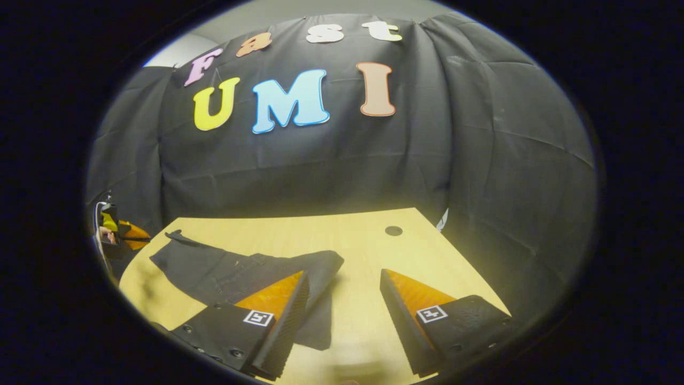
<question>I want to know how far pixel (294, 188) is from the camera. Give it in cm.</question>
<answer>Depth: 78.9 cm.</answer>
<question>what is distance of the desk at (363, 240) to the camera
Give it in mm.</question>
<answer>About 505 mm from the camera.</answer>
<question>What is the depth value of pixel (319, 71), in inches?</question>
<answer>Maybe 23.4 in.</answer>
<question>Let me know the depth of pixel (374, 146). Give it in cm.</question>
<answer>About 73.8 cm.</answer>
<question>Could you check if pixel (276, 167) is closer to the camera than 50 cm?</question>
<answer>No.</answer>
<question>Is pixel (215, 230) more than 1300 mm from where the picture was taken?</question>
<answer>No.</answer>
